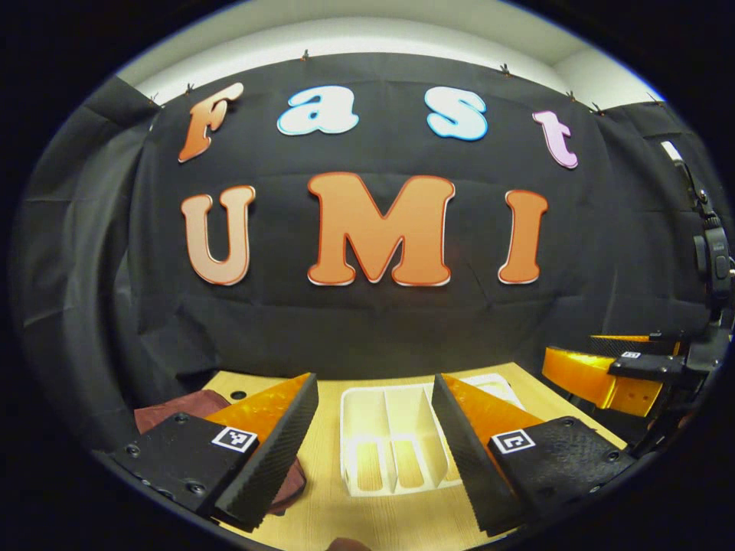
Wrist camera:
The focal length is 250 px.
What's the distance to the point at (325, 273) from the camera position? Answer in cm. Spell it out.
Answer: sixty-one centimetres
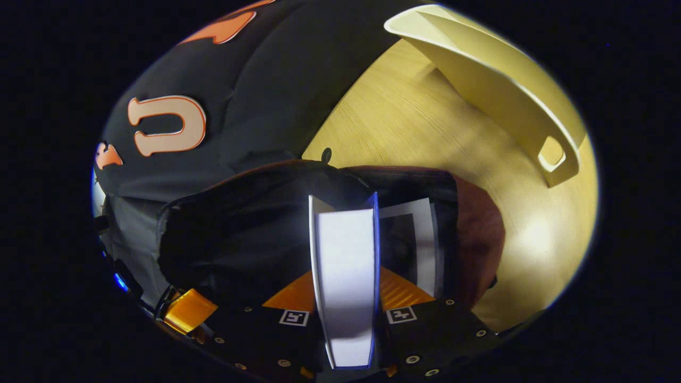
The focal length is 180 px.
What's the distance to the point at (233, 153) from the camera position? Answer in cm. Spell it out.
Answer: forty-seven centimetres
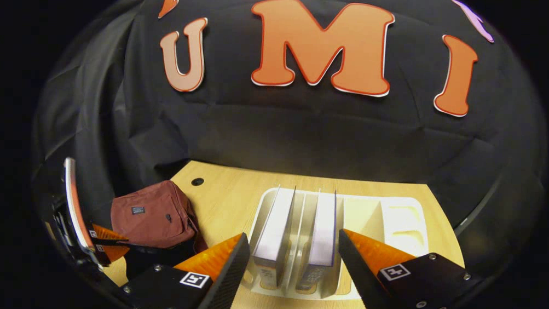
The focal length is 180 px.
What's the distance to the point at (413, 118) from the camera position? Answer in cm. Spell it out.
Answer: thirty-seven centimetres
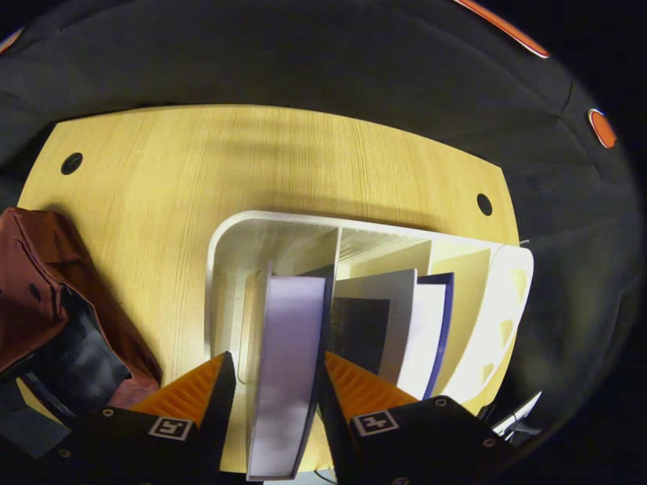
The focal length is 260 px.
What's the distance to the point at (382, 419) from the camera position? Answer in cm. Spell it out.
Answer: seven centimetres
